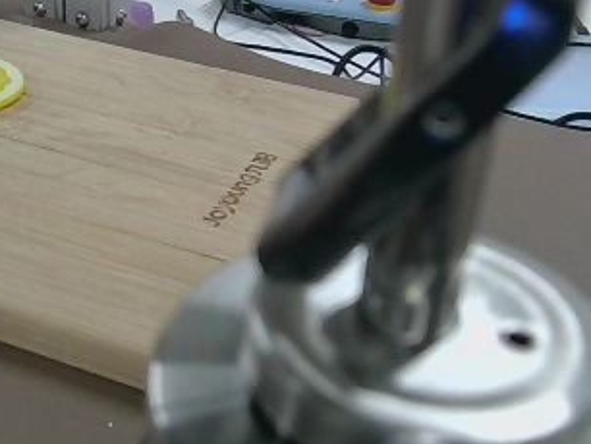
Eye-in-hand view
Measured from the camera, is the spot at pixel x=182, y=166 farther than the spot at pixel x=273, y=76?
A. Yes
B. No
B
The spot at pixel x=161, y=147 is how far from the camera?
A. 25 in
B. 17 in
B
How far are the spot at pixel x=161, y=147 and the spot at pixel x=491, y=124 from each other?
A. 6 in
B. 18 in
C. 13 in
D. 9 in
C
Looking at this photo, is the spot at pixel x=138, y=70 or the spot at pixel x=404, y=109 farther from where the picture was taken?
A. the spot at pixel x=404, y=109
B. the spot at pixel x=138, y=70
B
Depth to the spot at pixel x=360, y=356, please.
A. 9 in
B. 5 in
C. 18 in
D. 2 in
B
